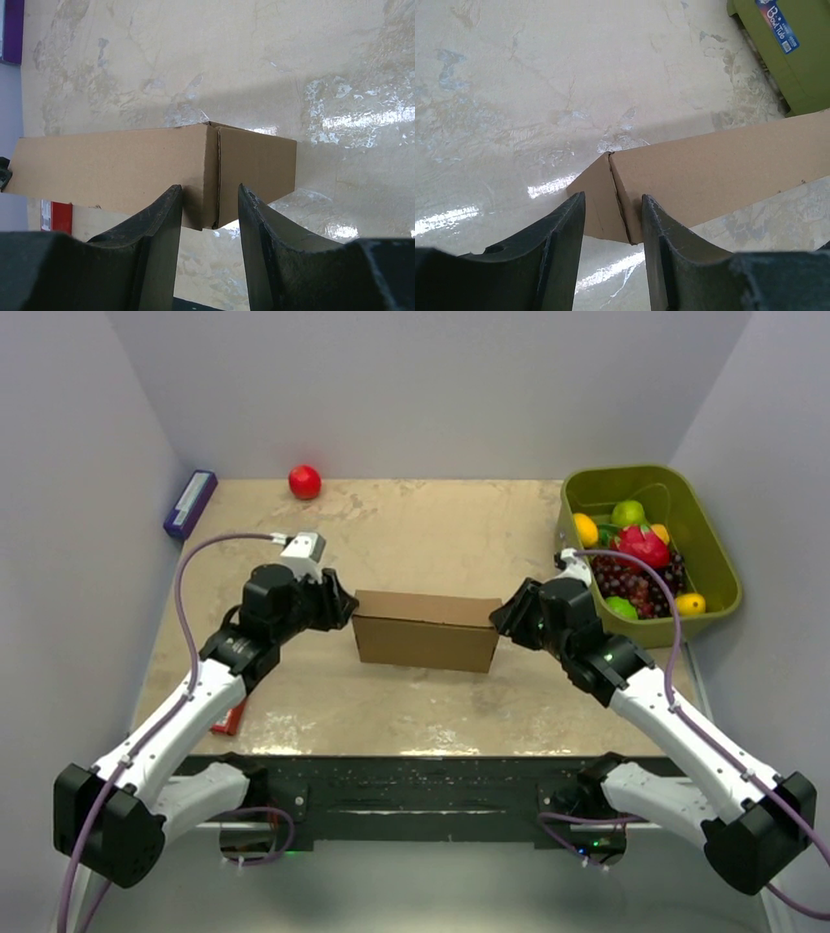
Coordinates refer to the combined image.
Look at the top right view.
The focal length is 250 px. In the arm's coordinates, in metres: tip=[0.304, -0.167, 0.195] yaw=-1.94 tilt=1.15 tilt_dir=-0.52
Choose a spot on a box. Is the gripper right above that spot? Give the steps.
Box: pixel (720, 168)
Going straight down, the gripper lands at: (568, 216)
Error right in the picture: about 0.087 m
Error up in the picture: about 0.028 m
Picture right, in the arm's axes = (cos(yaw), sin(yaw)) = (cos(-1.94), sin(-1.94)) = (-0.361, -0.933)
Picture up, in the arm's axes = (-sin(yaw), cos(yaw)) = (0.933, -0.361)
Move = error right * picture right + error up * picture up = 0.087 * (-0.361, -0.933) + 0.028 * (0.933, -0.361) = (-0.005, -0.091) m
Target = tip + move = (0.304, -0.167) + (-0.005, -0.091) = (0.299, -0.258) m
Distance to move = sqrt((-0.005)^2 + (-0.091)^2) = 0.091 m
Lined up (within 0.02 m)? 0.091 >= 0.02, so no
